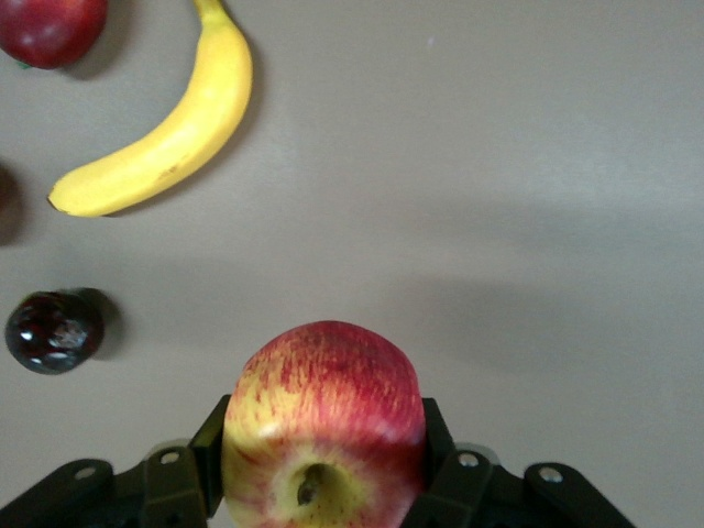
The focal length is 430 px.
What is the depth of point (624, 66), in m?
0.304
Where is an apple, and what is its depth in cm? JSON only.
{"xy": [326, 425], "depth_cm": 11.6}
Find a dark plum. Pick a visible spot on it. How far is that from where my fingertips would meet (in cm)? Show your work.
Where the fingertips would meet: at (328, 429), depth: about 16.4 cm
Dark plum: at (53, 330), depth: about 29.9 cm
Forward = object depth - fingertip depth = 29.9 - 16.4 = 13.5 cm
Right of the fingertips: about -20.4 cm
Down from the fingertips: about -1.8 cm
Total distance = sqrt(forward^2 + right^2 + down^2) = sqrt(13.5^2 + (-20.4)^2 + (-1.8)^2) = 24.5 cm
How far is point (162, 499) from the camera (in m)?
0.089
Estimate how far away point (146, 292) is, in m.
0.344
